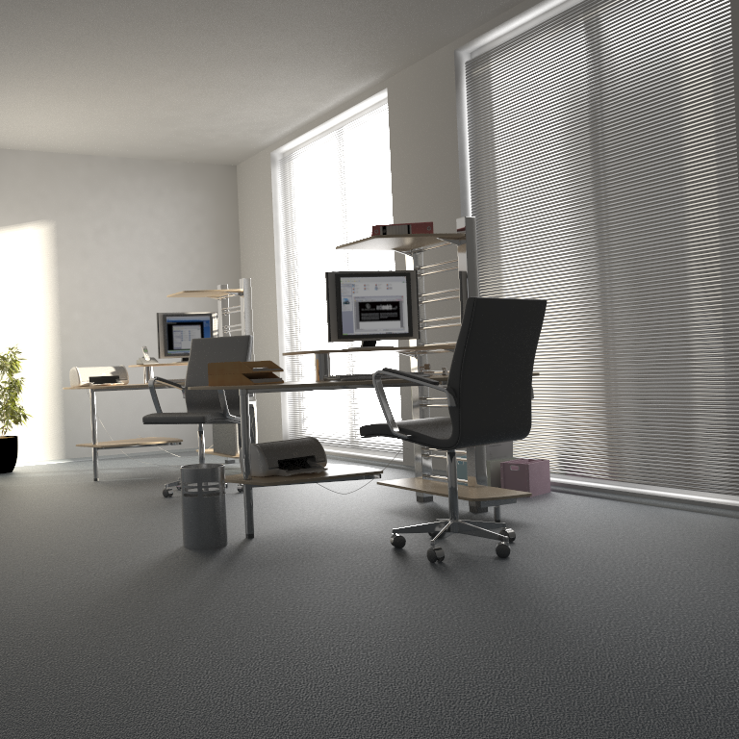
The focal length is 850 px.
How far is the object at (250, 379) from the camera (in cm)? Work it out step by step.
Edge pixels: (209, 382), (281, 378)
Physical size ≈ 36.4 cm
Size in the image = sqrt((281 - 209)^2 + (382 - 378)^2) = 72 px
Distance = focal length * physical size / size in the image = 850 * 36.4 / 72 = 429.7 cm
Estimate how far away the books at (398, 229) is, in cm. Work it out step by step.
Edge pixels: (372, 231), (433, 227)
Physical size ≈ 33.5 cm
Size in the image = sqrt((433 - 372)^2 + (231 - 227)^2) = 61 px
Distance = focal length * physical size / size in the image = 850 * 33.5 / 61 = 466.8 cm
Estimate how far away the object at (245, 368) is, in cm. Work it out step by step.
Edge pixels: (207, 368), (279, 366)
Physical size ≈ 35.7 cm
Size in the image = sqrt((279 - 207)^2 + (368 - 366)^2) = 72 px
Distance = focal length * physical size / size in the image = 850 * 35.7 / 72 = 421.5 cm
